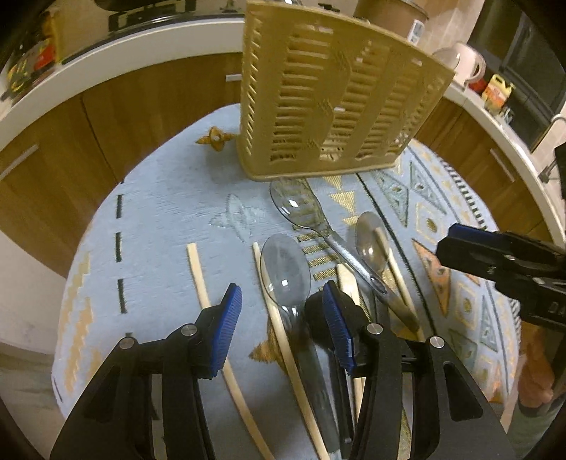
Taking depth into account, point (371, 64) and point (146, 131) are 33.7 cm apart.
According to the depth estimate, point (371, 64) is 10.1 cm from the camera.
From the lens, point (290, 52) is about 9.0 cm away.
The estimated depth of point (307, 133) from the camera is 15.4 cm.
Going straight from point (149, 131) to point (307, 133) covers 28.4 cm.
